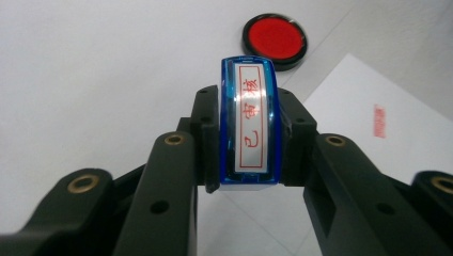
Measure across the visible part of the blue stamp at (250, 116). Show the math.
Actual size ≈ 5.9 cm
Edge pixels: (249, 56), (252, 184)
Size in the image = √((252 - 249)² + (184 - 56)²) = 128 px
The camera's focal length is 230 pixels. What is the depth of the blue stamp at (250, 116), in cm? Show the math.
Distance from the camera = focal length × actual size / size in the image = 230 × 5.9 / 128 = 10.6 cm
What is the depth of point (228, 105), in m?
0.10
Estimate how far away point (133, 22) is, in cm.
24.4
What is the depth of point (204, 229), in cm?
17.1
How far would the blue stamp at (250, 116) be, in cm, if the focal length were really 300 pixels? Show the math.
Distance from the camera = focal length × actual size / size in the image = 300 × 5.9 / 128 = 13.8 cm
